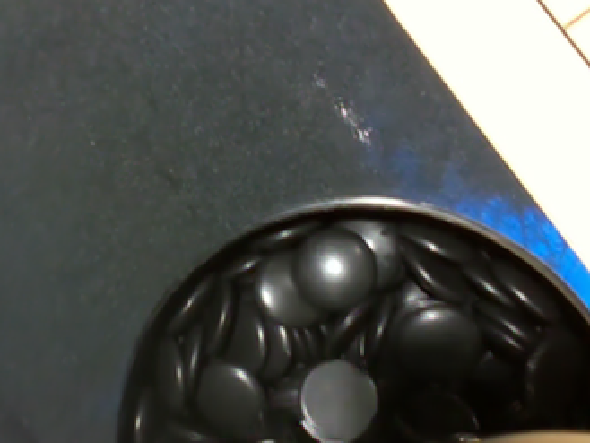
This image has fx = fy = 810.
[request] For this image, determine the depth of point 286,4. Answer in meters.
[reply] That's 0.259 meters.
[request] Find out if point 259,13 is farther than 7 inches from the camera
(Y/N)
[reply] Y
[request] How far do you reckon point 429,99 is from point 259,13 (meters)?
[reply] About 0.060 meters apart.
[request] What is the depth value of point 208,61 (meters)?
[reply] Roughly 0.262 meters from the viewpoint.
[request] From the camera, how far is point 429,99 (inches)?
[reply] The depth is 10.0 inches.
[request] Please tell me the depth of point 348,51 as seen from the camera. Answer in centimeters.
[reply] Its depth is about 25.7 centimeters.
